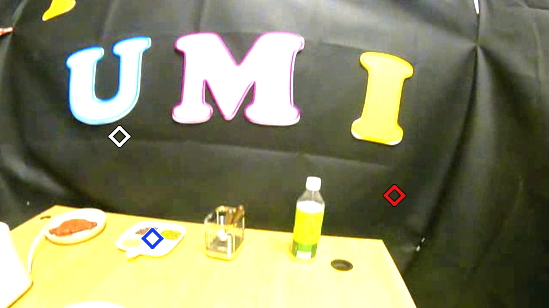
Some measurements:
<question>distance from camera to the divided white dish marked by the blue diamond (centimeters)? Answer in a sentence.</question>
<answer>The divided white dish marked by the blue diamond appears at a camera distance of 62.4cm.</answer>
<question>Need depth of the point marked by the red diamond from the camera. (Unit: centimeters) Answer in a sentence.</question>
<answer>Seen from the camera, the point marked by the red diamond lies at a depth of 79.8cm.</answer>
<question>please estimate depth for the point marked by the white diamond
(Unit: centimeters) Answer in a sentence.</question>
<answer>The range from the camera to the point marked by the white diamond is 79.0cm.</answer>
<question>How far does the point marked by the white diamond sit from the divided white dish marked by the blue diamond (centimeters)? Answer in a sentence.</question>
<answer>The real-world distance between the divided white dish marked by the blue diamond and the point marked by the white diamond is approximately 39.8cm.</answer>
